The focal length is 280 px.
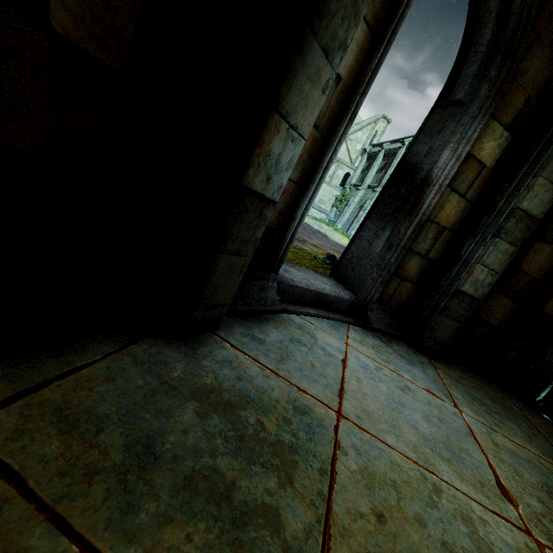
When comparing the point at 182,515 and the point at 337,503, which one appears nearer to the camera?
the point at 182,515

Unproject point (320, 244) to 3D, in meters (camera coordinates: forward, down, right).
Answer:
(10.16, -1.16, 1.63)

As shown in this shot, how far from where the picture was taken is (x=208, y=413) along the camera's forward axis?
1219 mm

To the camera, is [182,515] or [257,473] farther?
[257,473]

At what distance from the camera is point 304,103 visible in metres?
1.39

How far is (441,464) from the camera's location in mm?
1647

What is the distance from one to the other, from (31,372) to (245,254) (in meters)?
1.08

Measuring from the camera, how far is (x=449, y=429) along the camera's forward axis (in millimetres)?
2088

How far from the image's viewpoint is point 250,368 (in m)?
1.65

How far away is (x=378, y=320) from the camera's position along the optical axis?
3.50m

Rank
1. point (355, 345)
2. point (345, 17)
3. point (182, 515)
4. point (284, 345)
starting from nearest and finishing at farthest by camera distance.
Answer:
point (182, 515)
point (345, 17)
point (284, 345)
point (355, 345)

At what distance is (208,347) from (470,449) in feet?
6.46

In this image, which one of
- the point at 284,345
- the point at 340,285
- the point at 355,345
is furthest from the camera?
the point at 340,285

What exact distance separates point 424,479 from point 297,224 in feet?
6.50

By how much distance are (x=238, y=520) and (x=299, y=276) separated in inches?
96.5

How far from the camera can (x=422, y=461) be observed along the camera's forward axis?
159 centimetres

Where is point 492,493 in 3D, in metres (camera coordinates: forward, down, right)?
(1.61, 1.26, 1.25)

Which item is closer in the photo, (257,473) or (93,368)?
(257,473)

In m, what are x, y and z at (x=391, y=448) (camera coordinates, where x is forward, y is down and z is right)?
(1.57, 0.98, 0.66)

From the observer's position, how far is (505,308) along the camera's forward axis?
12.8ft

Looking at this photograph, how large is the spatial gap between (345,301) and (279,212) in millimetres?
1650

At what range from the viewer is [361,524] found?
3.52 feet

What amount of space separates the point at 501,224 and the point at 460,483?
290 cm
